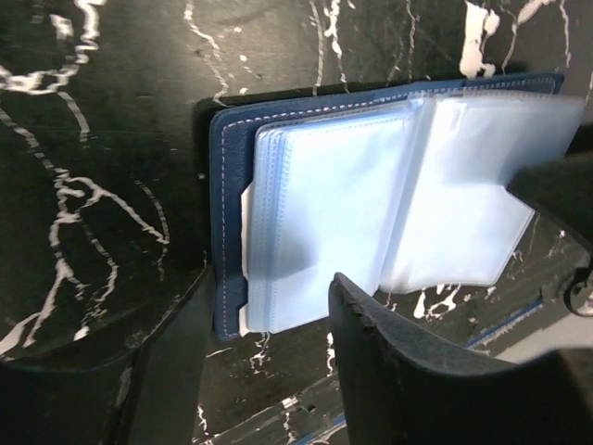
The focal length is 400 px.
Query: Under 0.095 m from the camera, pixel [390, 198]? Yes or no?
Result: no
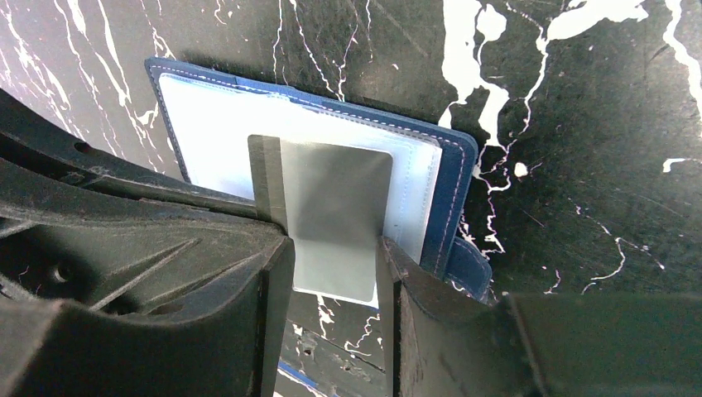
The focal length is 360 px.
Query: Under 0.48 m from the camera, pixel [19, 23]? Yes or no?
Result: yes
